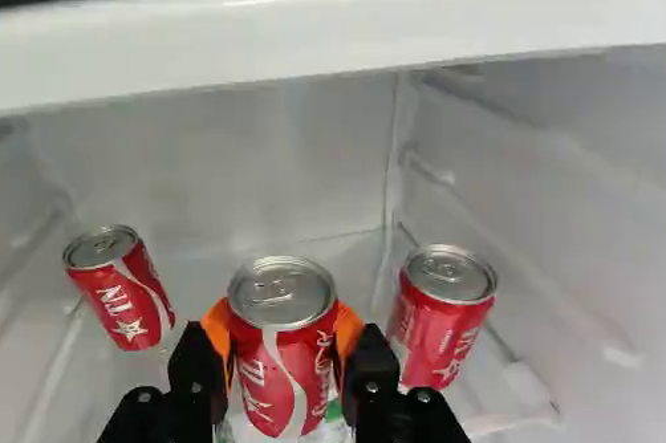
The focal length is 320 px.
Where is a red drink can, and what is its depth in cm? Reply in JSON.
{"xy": [281, 297], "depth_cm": 15.7}
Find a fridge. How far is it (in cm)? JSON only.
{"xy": [368, 98], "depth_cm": 34.0}
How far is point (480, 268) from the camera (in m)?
0.201
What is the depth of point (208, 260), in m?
0.412
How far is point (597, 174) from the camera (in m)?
0.172
